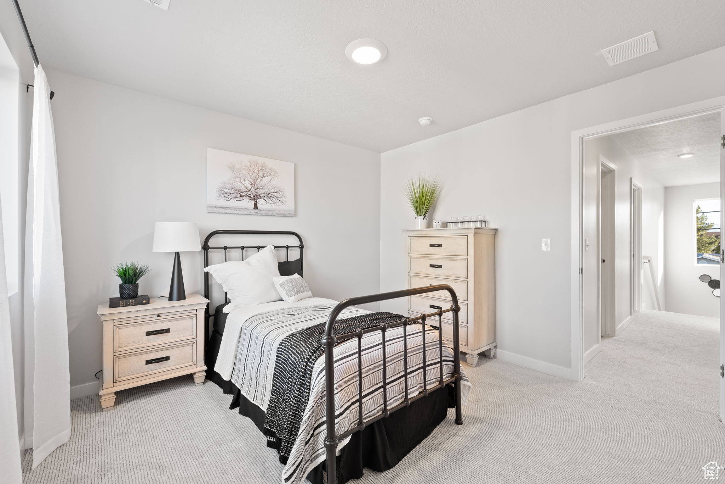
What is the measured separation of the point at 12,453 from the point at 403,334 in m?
1.72

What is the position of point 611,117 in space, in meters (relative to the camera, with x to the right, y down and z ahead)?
(2.04, -1.01, 2.71)

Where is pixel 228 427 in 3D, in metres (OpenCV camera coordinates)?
(-0.89, 1.23, 2.20)

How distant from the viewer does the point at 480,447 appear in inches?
77.1

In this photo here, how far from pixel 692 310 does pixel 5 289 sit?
9.20 metres

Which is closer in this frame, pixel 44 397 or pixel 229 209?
pixel 44 397

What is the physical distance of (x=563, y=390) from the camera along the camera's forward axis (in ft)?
8.94

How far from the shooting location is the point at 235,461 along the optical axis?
6.07ft

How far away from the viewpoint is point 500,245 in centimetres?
348

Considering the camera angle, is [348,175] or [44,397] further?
[348,175]

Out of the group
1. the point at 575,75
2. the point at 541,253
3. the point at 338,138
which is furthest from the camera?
the point at 338,138

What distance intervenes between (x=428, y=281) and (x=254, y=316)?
1893 mm

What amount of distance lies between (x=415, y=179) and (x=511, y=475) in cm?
328

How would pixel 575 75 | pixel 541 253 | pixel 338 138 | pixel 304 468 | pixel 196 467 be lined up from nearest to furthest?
pixel 304 468, pixel 196 467, pixel 575 75, pixel 541 253, pixel 338 138

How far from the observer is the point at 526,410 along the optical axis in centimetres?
238

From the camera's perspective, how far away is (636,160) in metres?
4.98

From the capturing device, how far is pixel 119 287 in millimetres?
2584

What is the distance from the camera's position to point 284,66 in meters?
2.46

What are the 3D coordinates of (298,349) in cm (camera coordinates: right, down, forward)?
(-36, 61, 188)

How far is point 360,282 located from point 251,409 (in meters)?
2.48

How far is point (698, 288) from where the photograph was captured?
623 centimetres

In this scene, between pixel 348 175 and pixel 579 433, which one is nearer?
pixel 579 433

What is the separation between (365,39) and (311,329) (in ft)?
6.19
